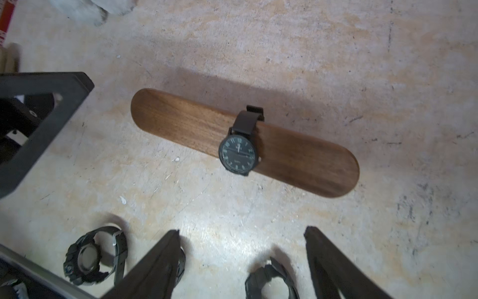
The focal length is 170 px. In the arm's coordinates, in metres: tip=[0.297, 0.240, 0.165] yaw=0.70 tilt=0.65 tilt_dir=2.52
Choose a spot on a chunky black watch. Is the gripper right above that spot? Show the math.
Chunky black watch: at (238, 150)
Spot straight below the gripper: (261, 202)
Gap right in the picture ~ -0.015 m
Gap up in the picture ~ 0.058 m
Picture right, in the arm's axes = (cos(yaw), sin(yaw)) = (cos(0.70), sin(0.70)) = (0.765, 0.644)
Picture up, in the arm's axes = (-sin(yaw), cos(yaw)) = (-0.644, 0.765)
Move = gap right * picture right + gap up * picture up = -0.015 * (0.765, 0.644) + 0.058 * (-0.644, 0.765) = (-0.049, 0.035) m
New position = tip + move = (0.297, 0.240) + (-0.049, 0.035) = (0.248, 0.275) m
Length of the move = sqrt((-0.049)**2 + 0.035**2) = 0.060 m
Lined up (within 0.02 m)? 0.060 >= 0.02, so no
